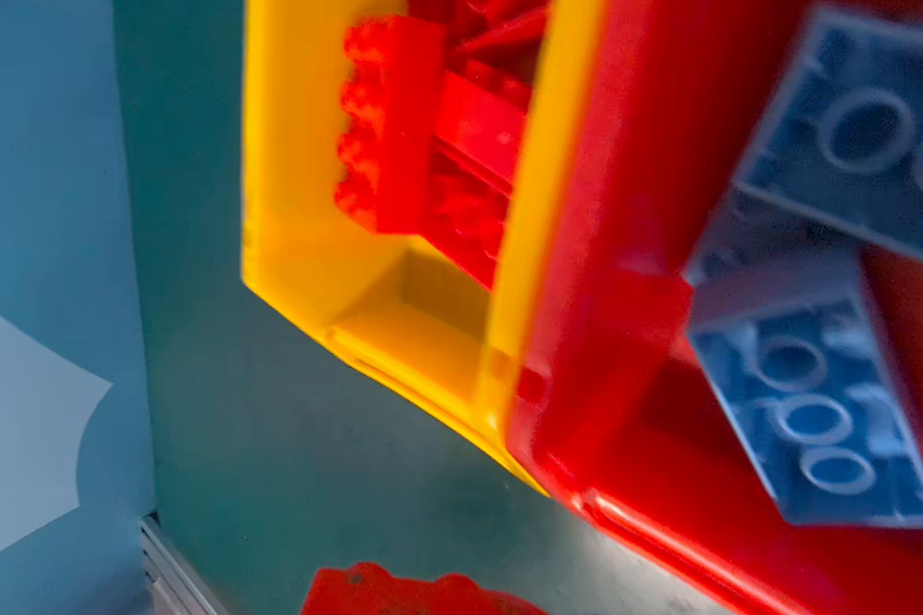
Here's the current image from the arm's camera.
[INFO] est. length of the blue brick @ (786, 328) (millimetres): 63
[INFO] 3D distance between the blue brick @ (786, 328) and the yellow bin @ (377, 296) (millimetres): 153
